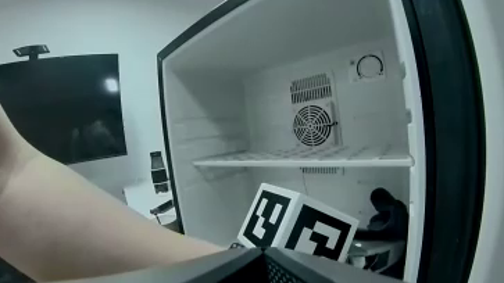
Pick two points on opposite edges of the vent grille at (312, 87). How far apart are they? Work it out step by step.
Real span ≈ 8.7 cm
Edges: (290, 92), (331, 84)
Apparent span = √((331 − 290)² + (92 − 84)²) = 42 px
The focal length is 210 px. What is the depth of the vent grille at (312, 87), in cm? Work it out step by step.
Distance from the camera = focal length × real span / apparent span = 210 × 8.7 / 42 = 43.5 cm
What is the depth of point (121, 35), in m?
1.56
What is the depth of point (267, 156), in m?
0.37
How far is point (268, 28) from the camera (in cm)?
27.8
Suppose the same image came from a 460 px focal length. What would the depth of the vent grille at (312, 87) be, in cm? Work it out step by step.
Distance from the camera = focal length × real span / apparent span = 460 × 8.7 / 42 = 95.3 cm
